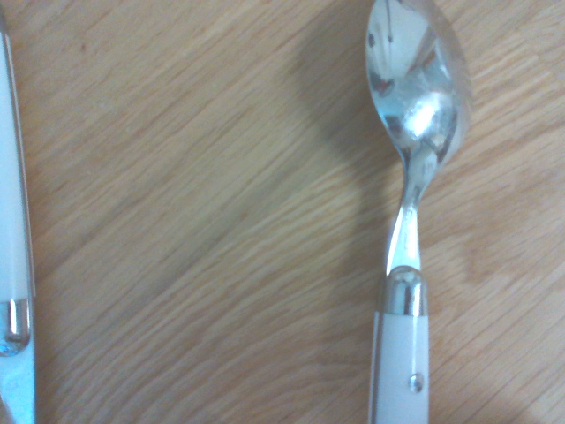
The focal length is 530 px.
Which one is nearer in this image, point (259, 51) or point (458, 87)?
point (458, 87)

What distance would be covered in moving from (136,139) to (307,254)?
2.42 inches

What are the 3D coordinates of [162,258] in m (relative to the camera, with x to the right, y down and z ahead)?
(-0.035, 0.015, 0.157)

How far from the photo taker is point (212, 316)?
15.5 centimetres

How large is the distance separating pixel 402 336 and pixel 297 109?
71 mm

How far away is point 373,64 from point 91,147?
8.5 centimetres

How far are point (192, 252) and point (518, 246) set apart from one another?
0.094m

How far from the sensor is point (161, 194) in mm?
158

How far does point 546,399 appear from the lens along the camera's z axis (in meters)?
0.150

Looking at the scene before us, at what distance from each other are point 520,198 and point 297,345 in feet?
0.252

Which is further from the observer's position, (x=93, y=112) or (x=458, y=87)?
(x=93, y=112)

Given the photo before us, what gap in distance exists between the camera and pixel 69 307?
0.157 m

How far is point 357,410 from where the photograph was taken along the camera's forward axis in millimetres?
152

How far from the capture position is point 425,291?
0.144 m

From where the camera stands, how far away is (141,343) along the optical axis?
0.155 metres

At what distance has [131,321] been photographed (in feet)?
0.512

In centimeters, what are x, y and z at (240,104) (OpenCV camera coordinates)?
(-1.3, -3.1, 16.0)

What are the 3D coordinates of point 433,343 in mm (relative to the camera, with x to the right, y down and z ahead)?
(42, 39, 153)

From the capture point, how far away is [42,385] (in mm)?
155

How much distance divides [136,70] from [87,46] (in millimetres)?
17
